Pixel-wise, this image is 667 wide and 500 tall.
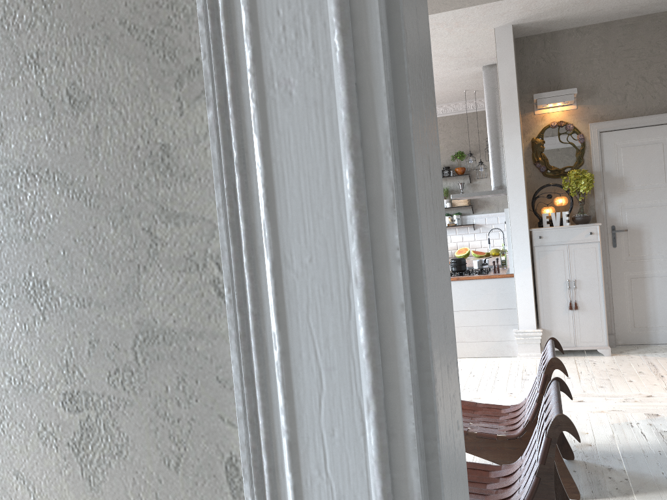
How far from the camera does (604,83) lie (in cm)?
585

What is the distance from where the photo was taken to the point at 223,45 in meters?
0.60

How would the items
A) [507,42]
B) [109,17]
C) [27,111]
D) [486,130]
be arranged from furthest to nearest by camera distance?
1. [486,130]
2. [507,42]
3. [27,111]
4. [109,17]

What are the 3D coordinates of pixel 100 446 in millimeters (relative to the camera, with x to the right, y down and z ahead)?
(-316, 241, 707)

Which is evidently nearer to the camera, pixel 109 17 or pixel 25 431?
pixel 109 17

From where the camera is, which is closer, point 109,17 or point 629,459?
point 109,17

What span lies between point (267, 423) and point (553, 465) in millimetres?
1742

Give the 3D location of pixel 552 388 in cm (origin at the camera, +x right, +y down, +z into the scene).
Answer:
(81, 58, 242)

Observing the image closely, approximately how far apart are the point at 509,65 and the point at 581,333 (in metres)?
2.73

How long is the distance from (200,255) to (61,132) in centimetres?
24

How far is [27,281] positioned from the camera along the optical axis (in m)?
0.73

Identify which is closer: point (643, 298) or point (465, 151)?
point (643, 298)

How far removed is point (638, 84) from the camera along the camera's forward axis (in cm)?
576

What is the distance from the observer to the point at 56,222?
0.71 meters

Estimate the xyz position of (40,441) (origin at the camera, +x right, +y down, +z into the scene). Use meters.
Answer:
(-0.41, 0.24, 0.73)

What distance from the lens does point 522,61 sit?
607cm

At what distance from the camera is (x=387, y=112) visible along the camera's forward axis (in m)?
0.56

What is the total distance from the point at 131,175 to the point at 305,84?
244 millimetres

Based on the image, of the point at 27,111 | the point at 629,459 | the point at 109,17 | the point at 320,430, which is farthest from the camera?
the point at 629,459

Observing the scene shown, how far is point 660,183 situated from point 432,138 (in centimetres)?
586

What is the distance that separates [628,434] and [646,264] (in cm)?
270

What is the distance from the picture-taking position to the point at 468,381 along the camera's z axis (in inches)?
202

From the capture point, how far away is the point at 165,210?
66 cm
